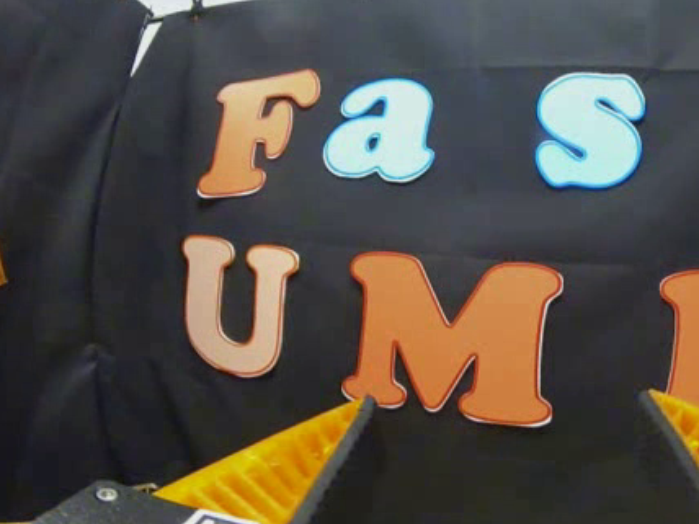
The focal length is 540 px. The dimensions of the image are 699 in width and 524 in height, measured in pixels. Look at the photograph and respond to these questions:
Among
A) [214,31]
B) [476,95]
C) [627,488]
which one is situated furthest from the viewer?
[214,31]

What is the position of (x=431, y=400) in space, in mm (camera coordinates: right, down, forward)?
(123, 264, 840)

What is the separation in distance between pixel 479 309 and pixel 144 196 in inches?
29.48

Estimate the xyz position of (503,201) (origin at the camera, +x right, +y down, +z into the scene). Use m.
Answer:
(0.256, -0.113, 0.839)

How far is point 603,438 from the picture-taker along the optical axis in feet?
2.426

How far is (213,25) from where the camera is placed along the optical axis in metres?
1.175

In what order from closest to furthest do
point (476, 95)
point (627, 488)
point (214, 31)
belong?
point (627, 488) → point (476, 95) → point (214, 31)

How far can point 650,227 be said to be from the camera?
735 mm

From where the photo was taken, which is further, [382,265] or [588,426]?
[382,265]

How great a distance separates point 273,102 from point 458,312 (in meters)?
0.611

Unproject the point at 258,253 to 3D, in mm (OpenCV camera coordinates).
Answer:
(-170, -13, 969)

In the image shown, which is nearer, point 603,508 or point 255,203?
point 603,508

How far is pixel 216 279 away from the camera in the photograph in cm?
99.5

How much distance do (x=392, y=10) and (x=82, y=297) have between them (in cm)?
94.3

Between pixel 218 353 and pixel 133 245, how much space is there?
0.310 m

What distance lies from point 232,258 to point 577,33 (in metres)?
0.828

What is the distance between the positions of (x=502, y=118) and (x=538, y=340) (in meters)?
0.445

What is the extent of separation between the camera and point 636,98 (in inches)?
30.44

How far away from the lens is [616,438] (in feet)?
2.397

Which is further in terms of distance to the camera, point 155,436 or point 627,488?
point 155,436

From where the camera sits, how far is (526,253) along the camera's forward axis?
2.661 feet

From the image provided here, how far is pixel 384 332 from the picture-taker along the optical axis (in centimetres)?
87.8

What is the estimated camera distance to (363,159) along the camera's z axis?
3.151ft
